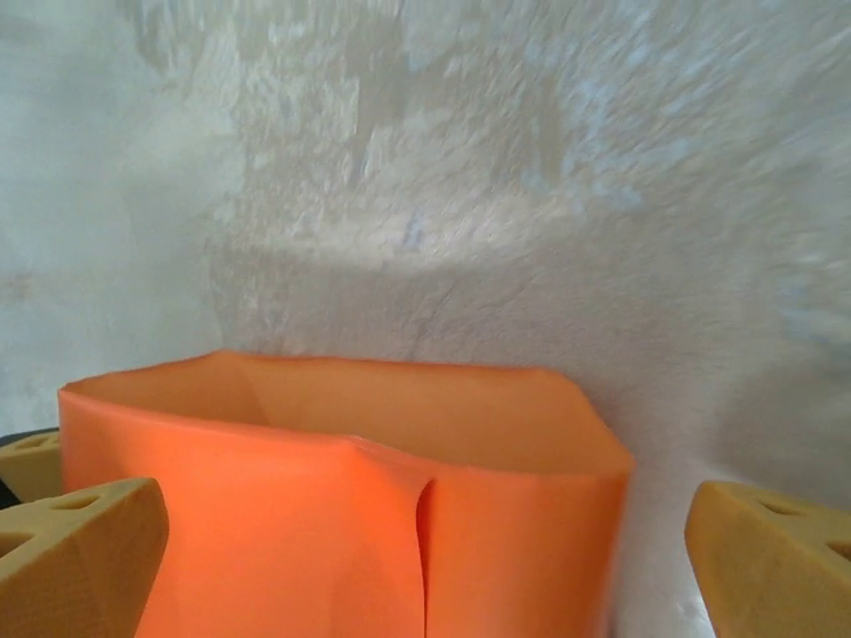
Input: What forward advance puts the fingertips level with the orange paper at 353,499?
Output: 0.5 in
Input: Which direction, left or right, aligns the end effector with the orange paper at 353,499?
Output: Left
